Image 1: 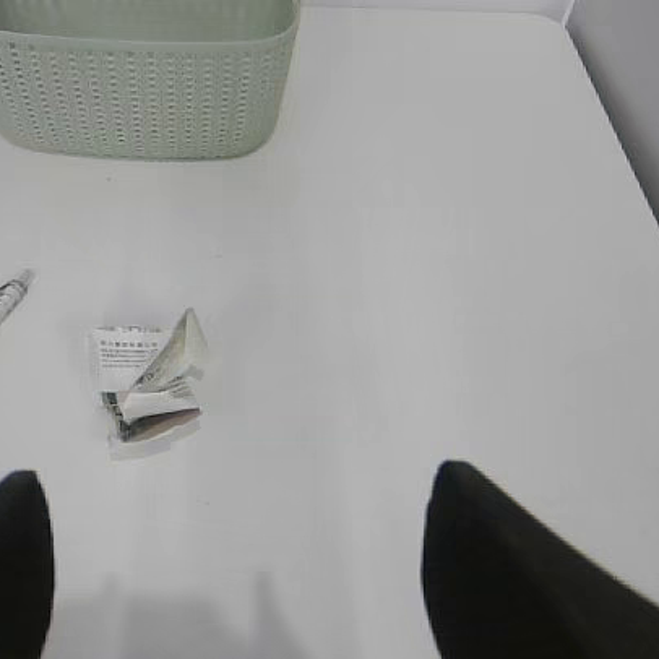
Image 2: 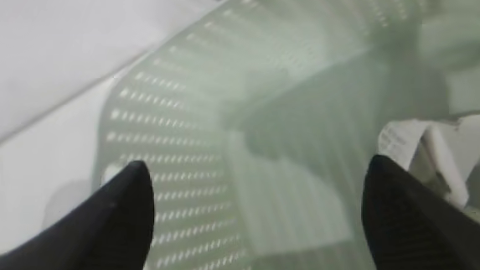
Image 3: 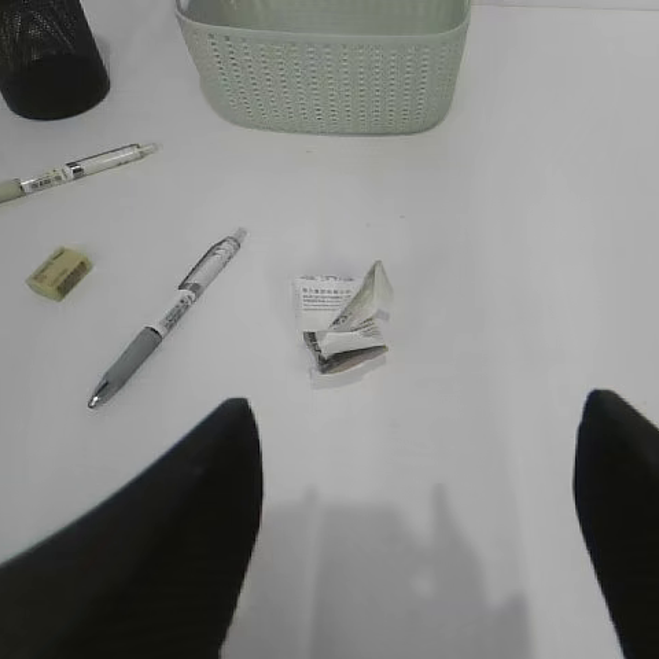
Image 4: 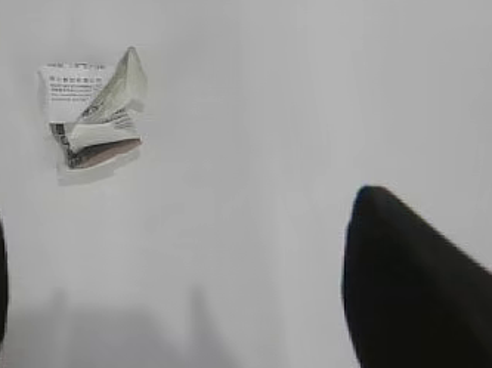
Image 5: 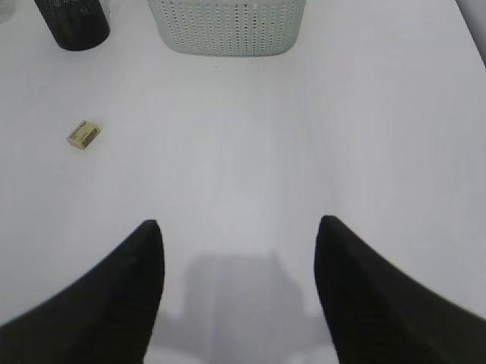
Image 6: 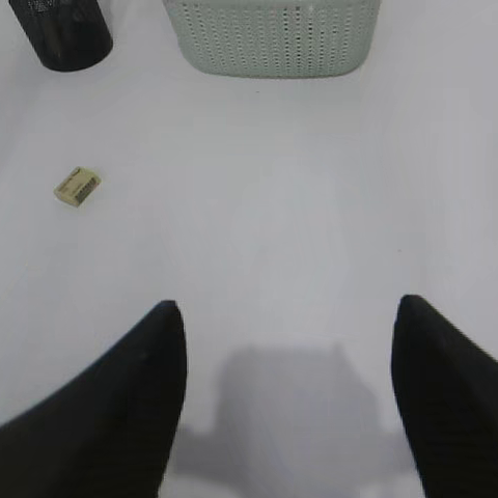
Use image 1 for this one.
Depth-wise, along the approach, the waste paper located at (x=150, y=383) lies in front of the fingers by 0.254 metres.
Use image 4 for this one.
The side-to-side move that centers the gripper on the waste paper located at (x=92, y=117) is 0.044 metres left.
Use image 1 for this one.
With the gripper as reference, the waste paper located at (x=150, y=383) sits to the left.
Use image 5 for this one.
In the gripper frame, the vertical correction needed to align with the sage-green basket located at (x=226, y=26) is 0.040 metres up.
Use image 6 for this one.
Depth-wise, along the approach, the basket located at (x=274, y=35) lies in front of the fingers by 0.408 metres.
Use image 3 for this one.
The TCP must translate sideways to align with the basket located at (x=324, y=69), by 0.061 metres left.
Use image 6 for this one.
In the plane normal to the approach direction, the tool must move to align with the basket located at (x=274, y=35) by 0.007 metres left and 0.041 metres up.
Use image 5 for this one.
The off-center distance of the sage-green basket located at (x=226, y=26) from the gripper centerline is 0.010 metres left.
